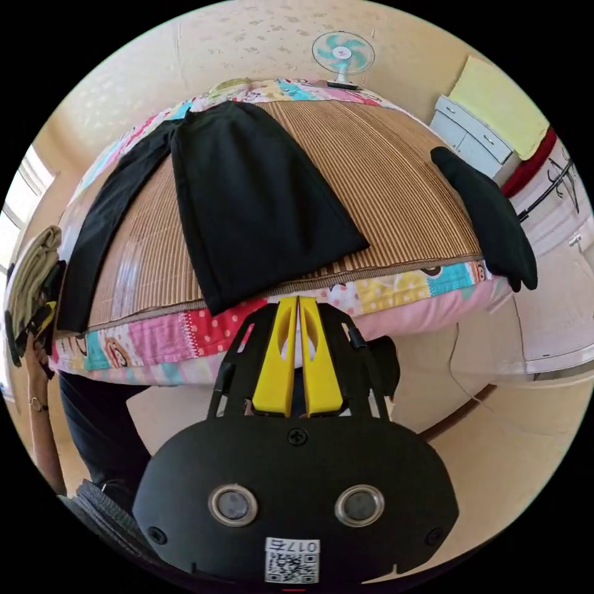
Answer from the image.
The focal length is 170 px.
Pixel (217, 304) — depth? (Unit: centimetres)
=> around 20.4 centimetres
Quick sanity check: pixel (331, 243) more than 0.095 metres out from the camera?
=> yes
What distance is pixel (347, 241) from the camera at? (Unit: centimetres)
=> around 22.1 centimetres
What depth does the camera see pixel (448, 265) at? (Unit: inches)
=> around 9.0 inches
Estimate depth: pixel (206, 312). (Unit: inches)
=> around 8.4 inches
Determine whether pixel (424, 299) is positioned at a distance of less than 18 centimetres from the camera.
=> no
